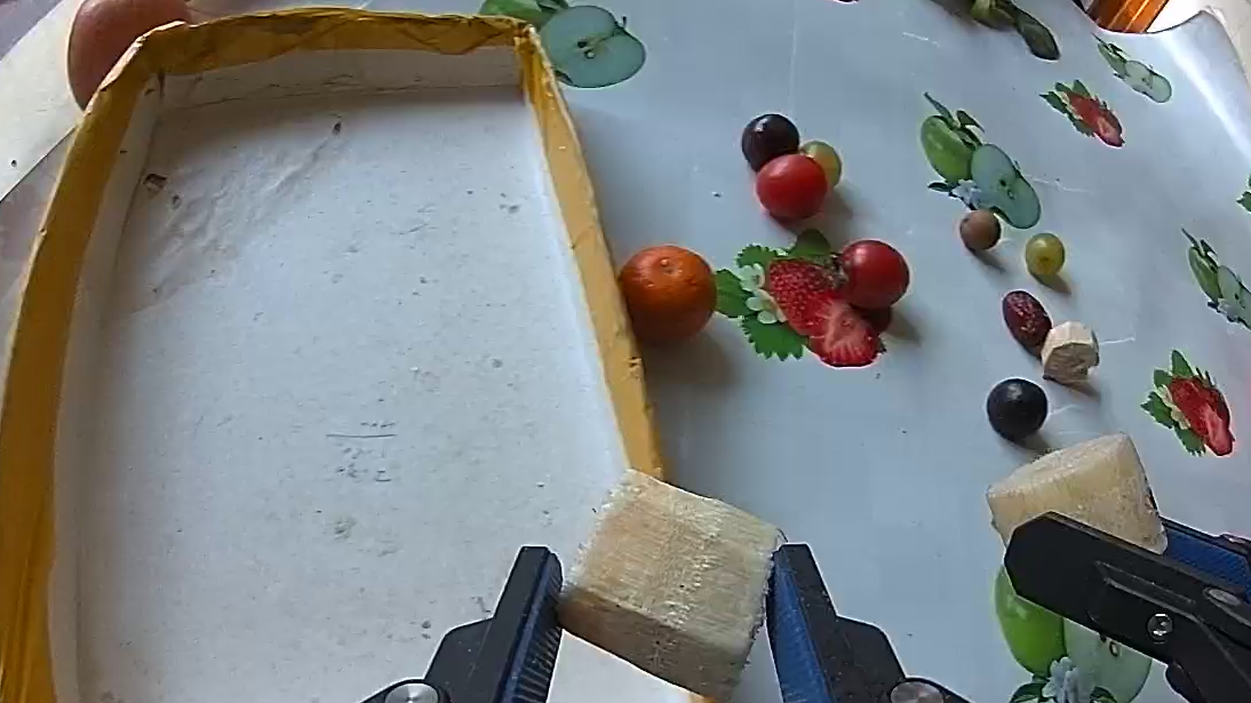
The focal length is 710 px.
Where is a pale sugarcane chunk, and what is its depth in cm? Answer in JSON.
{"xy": [668, 594], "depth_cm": 10.9}
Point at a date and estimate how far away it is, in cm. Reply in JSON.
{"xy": [1027, 317], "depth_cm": 30.9}
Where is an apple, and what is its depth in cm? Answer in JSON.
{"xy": [114, 22], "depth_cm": 21.1}
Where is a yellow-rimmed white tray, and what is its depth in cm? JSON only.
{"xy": [581, 183], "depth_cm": 23.8}
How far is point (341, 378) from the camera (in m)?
0.218
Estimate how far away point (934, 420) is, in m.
0.277
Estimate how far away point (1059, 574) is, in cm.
13.1
